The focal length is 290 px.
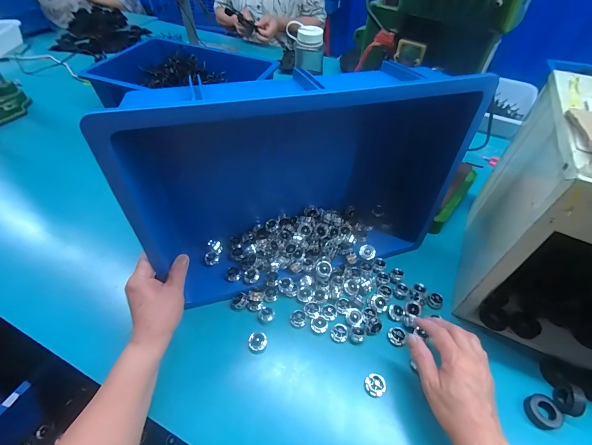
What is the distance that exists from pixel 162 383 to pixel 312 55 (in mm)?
885

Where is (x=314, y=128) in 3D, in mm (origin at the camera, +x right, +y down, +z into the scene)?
(34, -168, 518)

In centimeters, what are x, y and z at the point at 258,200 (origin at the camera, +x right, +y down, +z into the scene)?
(-7.2, -4.3, 55.5)

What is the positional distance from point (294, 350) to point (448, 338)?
203mm

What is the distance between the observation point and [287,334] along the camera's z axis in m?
0.429

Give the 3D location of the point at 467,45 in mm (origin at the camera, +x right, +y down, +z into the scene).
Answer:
(264, -272, 445)

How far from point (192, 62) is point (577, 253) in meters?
0.975

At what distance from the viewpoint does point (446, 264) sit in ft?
1.743

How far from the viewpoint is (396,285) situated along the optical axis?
0.483 m

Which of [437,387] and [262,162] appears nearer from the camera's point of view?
[437,387]

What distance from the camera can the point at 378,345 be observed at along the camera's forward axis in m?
0.420

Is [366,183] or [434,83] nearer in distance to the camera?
[434,83]

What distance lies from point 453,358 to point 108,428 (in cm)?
37.3

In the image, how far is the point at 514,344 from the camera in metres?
0.440

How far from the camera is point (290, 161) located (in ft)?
1.779

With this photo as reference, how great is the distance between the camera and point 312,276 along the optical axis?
18.91 inches

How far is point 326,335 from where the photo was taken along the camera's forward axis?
0.427 metres

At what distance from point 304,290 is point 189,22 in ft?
3.830

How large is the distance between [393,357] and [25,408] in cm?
65.9

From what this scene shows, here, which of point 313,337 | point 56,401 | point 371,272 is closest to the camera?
point 313,337

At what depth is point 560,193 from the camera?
0.284 metres

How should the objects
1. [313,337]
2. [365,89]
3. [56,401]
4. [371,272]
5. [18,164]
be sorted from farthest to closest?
1. [18,164]
2. [56,401]
3. [371,272]
4. [313,337]
5. [365,89]

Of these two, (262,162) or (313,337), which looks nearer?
(313,337)
